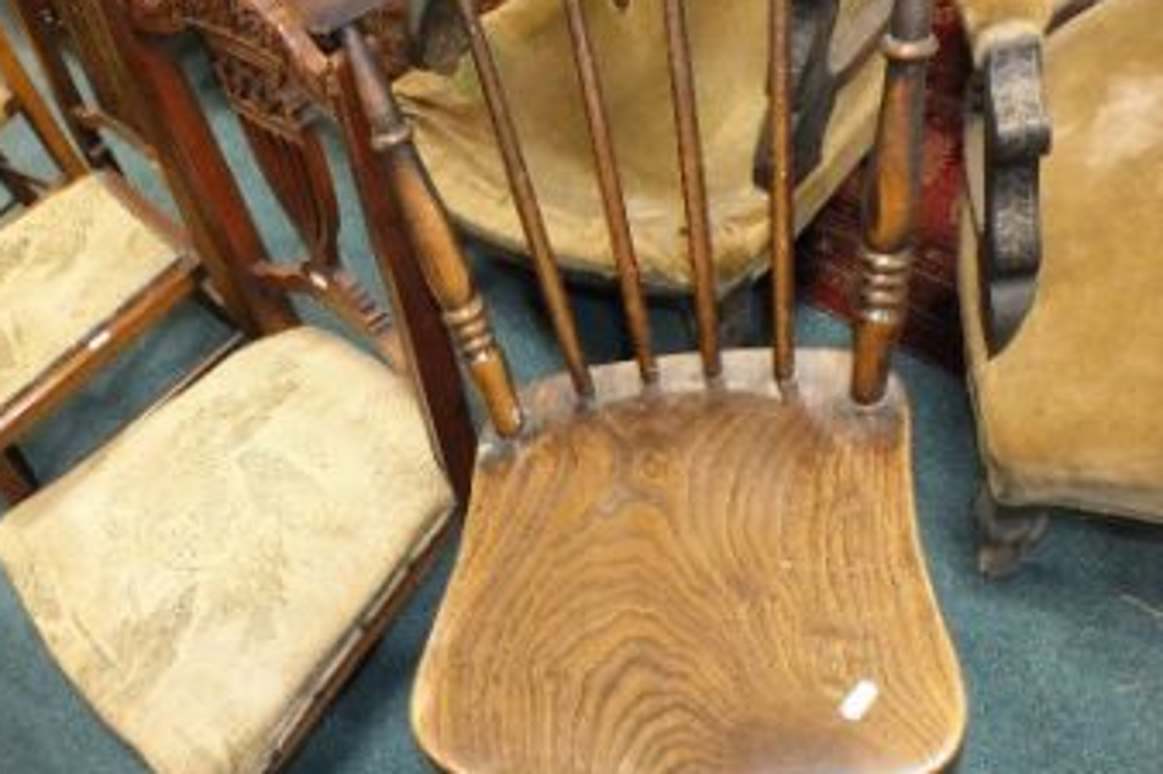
A string stretched from the elm seat seen at column 696, row 607 to the point at column 720, row 603 would measure 0.7 inches.
The elm seat seen at column 696, row 607 appears at a camera distance of 38.2 inches.
Between the point at column 390, row 768 and the point at column 720, row 548, the one more in the foreground is the point at column 720, row 548.
The point at column 720, row 603 sits 38.1 inches from the camera.
